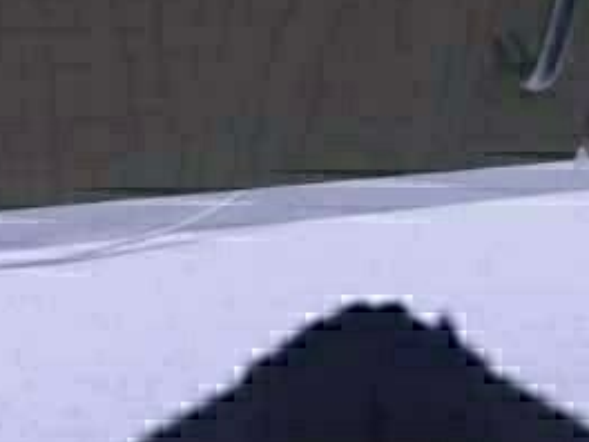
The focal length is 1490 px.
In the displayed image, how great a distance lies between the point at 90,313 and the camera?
0.820 metres

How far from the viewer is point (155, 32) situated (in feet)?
1.342

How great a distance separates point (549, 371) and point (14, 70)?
47.5 cm

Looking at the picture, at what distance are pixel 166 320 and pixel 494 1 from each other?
437mm

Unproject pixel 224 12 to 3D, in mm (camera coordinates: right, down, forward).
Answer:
(-19, -57, 409)

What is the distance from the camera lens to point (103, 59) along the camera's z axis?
413mm

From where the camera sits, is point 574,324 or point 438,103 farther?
point 574,324

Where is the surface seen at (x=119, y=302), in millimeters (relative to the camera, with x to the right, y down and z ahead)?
(-97, 45, 830)

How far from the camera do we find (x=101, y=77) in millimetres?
417

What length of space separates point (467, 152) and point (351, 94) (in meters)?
0.047

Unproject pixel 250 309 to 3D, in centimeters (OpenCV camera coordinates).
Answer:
(-2.4, 4.9, 83.3)

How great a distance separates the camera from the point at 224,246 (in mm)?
877

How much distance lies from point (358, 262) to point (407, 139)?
1.396 feet

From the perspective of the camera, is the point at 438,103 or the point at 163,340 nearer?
the point at 438,103

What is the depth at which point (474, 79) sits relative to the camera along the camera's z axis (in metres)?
0.439

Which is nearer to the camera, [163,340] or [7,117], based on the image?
[7,117]

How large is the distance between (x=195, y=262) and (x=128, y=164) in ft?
1.400

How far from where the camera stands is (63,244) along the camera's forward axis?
85.1 centimetres

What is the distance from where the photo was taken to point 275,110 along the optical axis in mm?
436

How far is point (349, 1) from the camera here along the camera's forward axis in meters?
0.412

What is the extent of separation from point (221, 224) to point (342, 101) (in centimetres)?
44.2
